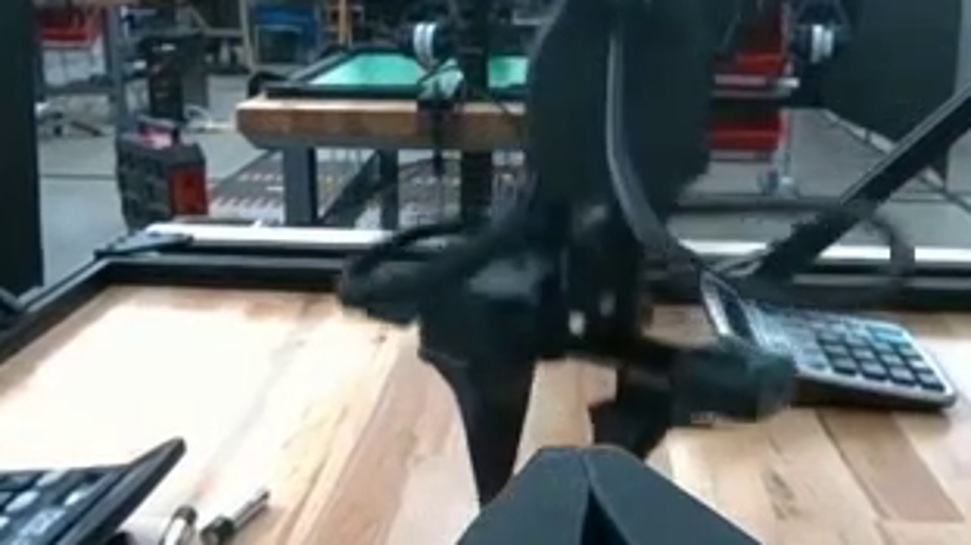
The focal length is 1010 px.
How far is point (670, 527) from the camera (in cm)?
8.4
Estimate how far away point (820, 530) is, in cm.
45.5
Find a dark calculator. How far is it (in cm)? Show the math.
Location: (860, 359)
Endpoints: (720, 332), (953, 391)
Size in pixels = sqrt((953 - 720)^2 + (391 - 332)^2) = 240 px
Actual size: about 13.4 cm
Distance from the camera = focal length * actual size / size in pixels = 1010 * 13.4 / 240 = 56.4 cm
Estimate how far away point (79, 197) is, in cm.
389.1
